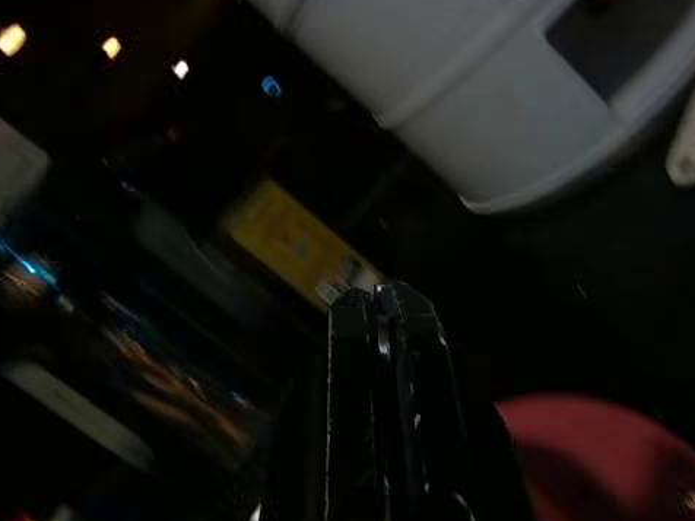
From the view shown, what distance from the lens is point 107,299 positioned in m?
0.36

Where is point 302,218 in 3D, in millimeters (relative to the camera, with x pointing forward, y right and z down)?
(530, -40, -39)

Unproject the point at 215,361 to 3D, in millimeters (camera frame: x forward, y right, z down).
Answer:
(403, -90, 69)

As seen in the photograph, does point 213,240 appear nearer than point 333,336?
No

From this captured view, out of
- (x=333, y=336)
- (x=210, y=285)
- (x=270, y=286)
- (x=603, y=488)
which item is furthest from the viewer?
(x=270, y=286)

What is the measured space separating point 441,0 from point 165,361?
0.29m

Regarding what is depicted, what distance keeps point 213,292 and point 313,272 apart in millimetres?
119

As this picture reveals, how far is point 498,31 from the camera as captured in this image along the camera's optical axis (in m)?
0.36

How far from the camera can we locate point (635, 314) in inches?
11.11

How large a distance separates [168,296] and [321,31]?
209mm

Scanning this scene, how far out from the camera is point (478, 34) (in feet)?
1.20

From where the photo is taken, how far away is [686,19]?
398 millimetres

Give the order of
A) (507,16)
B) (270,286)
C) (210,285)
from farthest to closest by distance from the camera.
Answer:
(270,286)
(210,285)
(507,16)

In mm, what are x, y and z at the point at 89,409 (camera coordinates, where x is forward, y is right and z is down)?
(395, -174, 100)

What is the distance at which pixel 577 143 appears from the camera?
39.2 cm

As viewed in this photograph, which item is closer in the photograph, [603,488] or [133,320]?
[603,488]

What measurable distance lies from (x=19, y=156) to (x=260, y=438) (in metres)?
0.39

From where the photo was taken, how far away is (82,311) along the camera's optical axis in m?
0.35

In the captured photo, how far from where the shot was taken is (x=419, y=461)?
0.07 meters

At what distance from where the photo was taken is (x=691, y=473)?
18.8 centimetres

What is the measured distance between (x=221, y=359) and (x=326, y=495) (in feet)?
1.15

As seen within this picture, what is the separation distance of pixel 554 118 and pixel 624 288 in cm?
13.6

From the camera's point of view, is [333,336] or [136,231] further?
[136,231]
